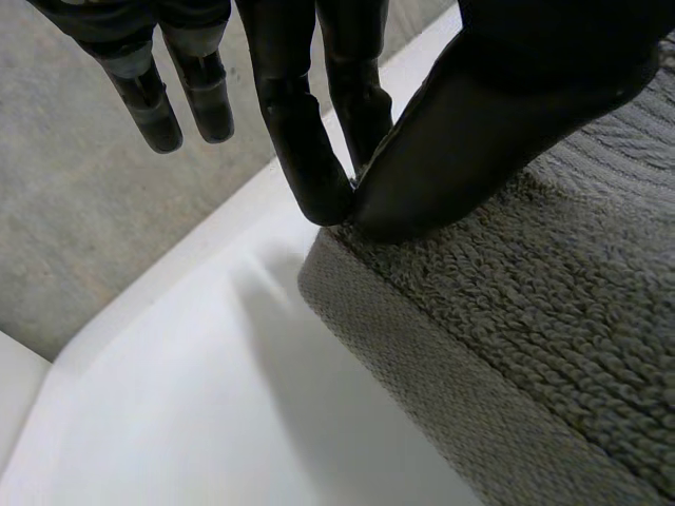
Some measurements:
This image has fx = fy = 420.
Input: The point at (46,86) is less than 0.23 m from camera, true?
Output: No.
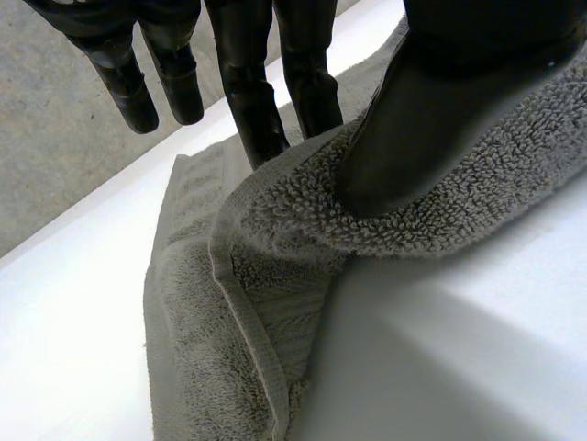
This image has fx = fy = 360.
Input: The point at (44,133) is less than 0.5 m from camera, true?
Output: No.
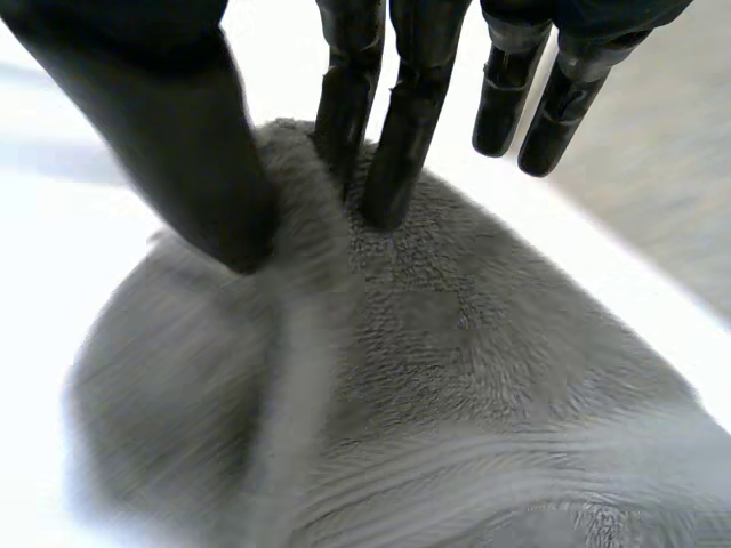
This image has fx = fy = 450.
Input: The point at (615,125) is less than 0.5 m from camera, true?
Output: No.
